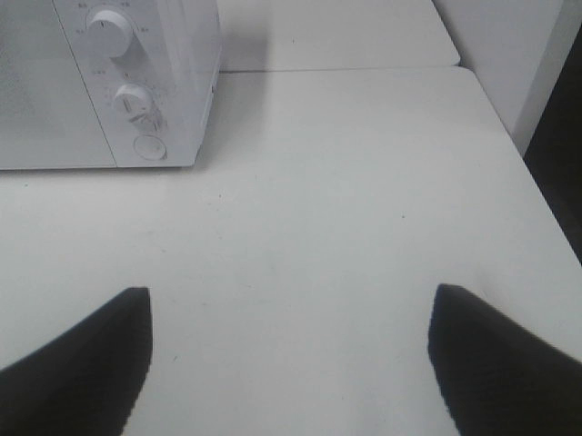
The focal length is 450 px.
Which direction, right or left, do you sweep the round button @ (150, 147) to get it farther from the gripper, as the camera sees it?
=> Left.
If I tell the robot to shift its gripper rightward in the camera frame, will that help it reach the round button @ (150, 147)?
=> No.
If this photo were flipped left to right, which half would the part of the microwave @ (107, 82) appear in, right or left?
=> Right.
